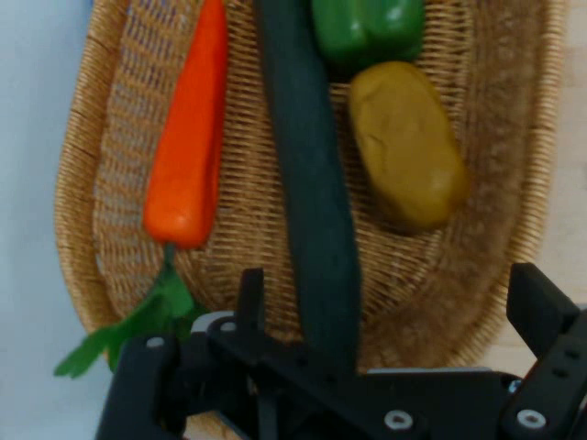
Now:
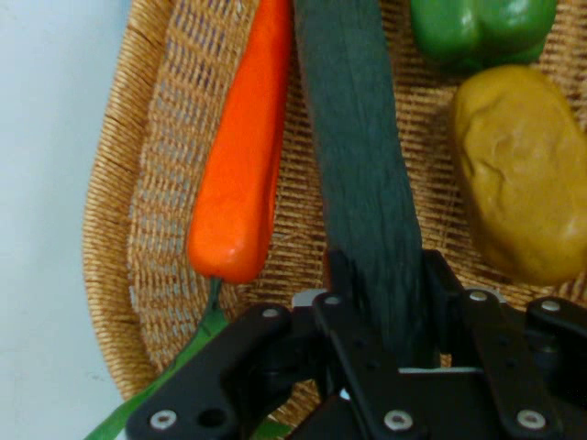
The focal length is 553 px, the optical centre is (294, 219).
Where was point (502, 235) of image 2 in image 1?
[386, 191]
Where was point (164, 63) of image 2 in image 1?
[119, 66]
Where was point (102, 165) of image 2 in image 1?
[69, 151]
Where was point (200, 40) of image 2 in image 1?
[150, 47]
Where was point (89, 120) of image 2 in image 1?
[57, 120]
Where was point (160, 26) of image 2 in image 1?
[115, 36]
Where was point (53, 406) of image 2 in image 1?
[33, 369]
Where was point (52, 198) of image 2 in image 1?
[26, 189]
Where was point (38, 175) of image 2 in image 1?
[12, 170]
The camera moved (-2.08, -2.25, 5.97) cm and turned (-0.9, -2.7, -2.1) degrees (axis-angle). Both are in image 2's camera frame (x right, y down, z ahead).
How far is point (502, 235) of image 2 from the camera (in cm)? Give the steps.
Same point in image 1: (386, 191)
Lens distortion: small
Without the rotation = (386, 191) rotated by (0.9, 2.7, 2.1) degrees = (414, 186)
Parallax in x = 414 - 502 = -88 px
Pixels from centre = 414 - 294 = 120 px
Depth = (focal length * move right - pixels from centre * move ahead) / parallax = (553 * (-2.08) - 120 * 5.97) / (-88) = (-1150.24 - 716.4) / (-88) = -1866.64 / (-88) = 21.2 cm
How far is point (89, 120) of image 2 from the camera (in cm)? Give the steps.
Same point in image 1: (57, 120)
Lens distortion: small
Without the rotation = (57, 120) rotated by (0.9, 2.7, 2.1) degrees = (90, 105)
Parallax in y = 105 - 120 = -15 px
Pixels from centre = 105 - 219 = -114 px
Depth = (focal length * move down - pixels from centre * move ahead) / parallax = (553 * (-2.25) - (-114) * 5.97) / (-15) = (-1244.25 - (-680.58)) / (-15) = -563.67 / (-15) = 37.6 cm
